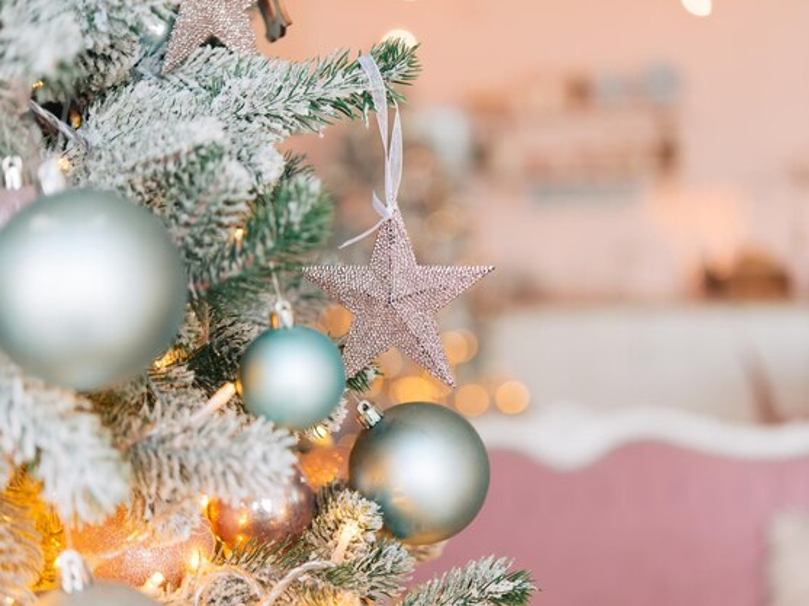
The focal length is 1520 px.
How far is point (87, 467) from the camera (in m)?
0.653
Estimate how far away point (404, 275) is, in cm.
89.7
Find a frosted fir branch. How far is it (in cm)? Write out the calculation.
Location: (289, 87)
Endpoints: (164, 79), (414, 76)
Size in the image = √((414 - 164)² + (79 - 76)²) = 250 px
True size ≈ 13.5 cm
Depth = focal length × true size / size in the image = 1520 × 13.5 / 250 = 82.1 cm
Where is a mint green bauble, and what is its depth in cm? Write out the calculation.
Location: (421, 471)
Endpoints: (381, 417), (465, 526)
Size in the image = √((465 - 381)² + (526 - 417)²) = 138 px
True size ≈ 7.7 cm
Depth = focal length × true size / size in the image = 1520 × 7.7 / 138 = 84.8 cm
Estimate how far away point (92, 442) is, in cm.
66.0
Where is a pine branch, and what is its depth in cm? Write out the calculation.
Location: (195, 449)
Endpoints: (108, 422), (288, 478)
Size in the image = √((288 - 108)² + (478 - 422)²) = 189 px
True size ≈ 9.0 cm
Depth = focal length × true size / size in the image = 1520 × 9.0 / 189 = 72.4 cm
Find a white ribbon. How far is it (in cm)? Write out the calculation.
Location: (387, 148)
Endpoints: (371, 55), (384, 223)
Size in the image = √((384 - 371)² + (223 - 55)²) = 169 px
True size ≈ 9.7 cm
Depth = focal length × true size / size in the image = 1520 × 9.7 / 169 = 87.2 cm
